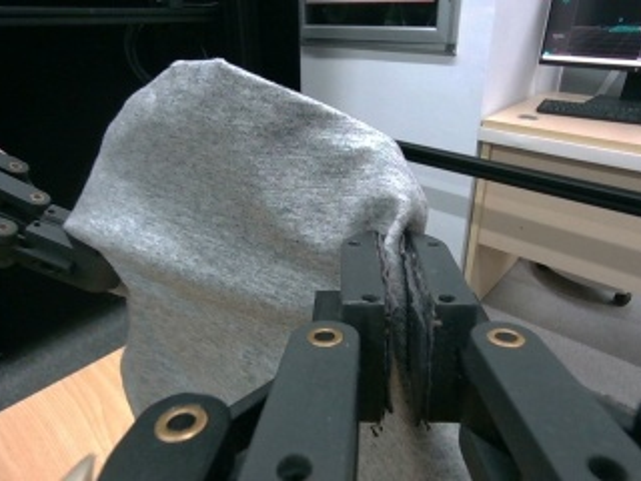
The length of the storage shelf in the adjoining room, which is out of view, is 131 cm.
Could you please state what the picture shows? The picture shows a dark robotic gripper grasping a piece of grey fabric in an indoor room with a desk and a monitor in the background.
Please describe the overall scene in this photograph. A dark robotic gripper in the foreground holds a piece of grey fabric between its jaws, while another dark mechanical part is visible at the left near the fabric's edge. A light wooden surface lies below at the lower left. In the background, there is a desk with a keyboard and a monitor beside a pale wall.
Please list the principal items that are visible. Gripper, grey fabric, desk, keyboard, monitor, black bar
Depth of the keyboard at column 633, row 113 from the viewer? It's about 1.21 m away.
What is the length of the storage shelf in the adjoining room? The storage shelf is 131 cm long.
